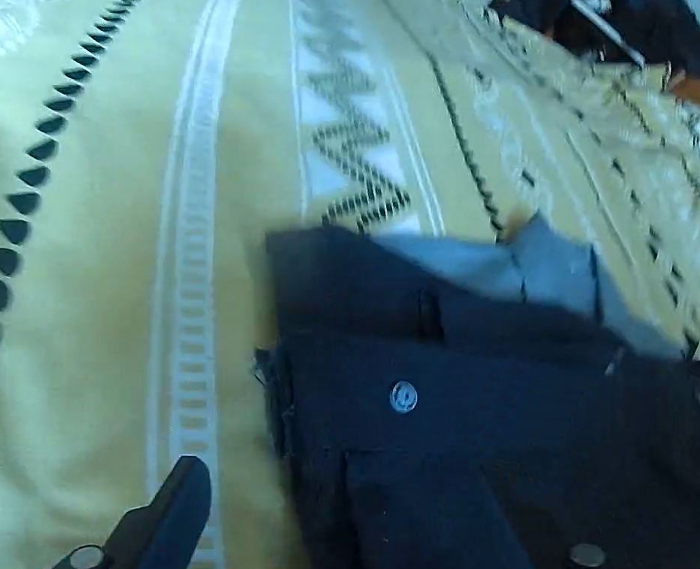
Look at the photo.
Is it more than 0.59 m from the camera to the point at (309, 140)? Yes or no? no
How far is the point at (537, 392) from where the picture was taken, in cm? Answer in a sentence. The camera sees the point at (537, 392) at a depth of 23.0 cm.
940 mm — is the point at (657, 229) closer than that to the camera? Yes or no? yes
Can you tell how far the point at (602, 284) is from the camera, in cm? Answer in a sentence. From where the picture was taken, the point at (602, 284) is about 40.4 cm away.
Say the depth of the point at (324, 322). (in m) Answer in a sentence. The estimated depth of the point at (324, 322) from the camera is 0.223 m.
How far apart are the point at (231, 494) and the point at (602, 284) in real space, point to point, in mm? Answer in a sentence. From the point at (231, 494) to the point at (602, 284) it is 389 mm.
